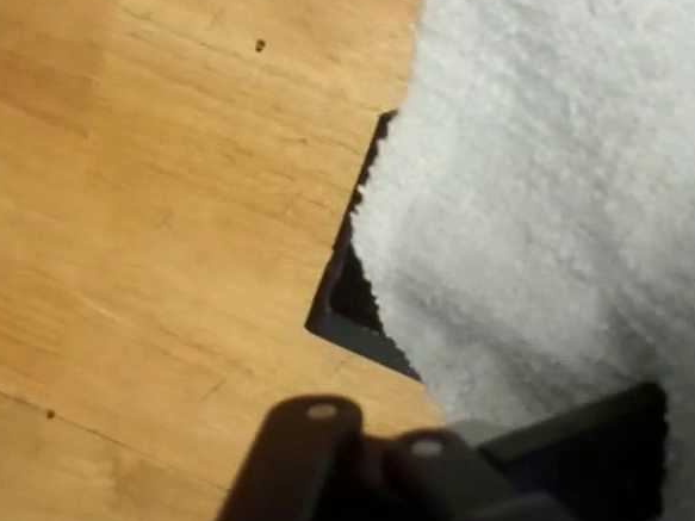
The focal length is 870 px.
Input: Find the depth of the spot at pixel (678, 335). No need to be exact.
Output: 13 cm
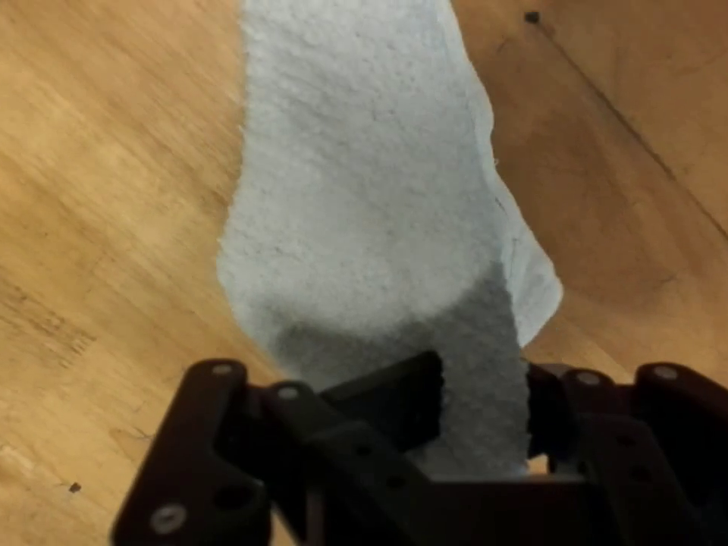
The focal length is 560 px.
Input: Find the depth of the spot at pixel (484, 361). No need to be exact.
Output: 14 cm
